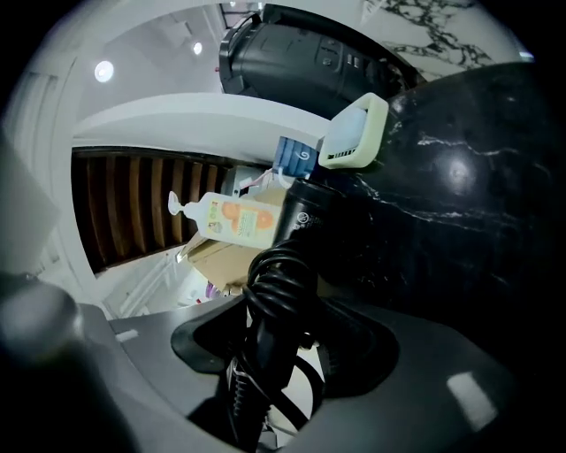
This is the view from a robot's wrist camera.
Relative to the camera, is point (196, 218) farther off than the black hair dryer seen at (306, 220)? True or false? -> True
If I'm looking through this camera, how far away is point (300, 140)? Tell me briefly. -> Point (300, 140) sits about 563 mm away.
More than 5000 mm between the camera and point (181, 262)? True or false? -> False
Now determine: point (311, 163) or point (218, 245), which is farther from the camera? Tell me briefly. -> Point (218, 245) is deeper.
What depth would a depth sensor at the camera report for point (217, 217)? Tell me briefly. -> 250 mm, roughly.
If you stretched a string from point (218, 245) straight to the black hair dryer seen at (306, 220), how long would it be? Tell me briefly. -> ~303 mm
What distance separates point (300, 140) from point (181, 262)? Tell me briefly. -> roughly 3288 mm
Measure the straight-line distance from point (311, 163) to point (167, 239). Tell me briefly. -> Around 2140 mm, point to point.
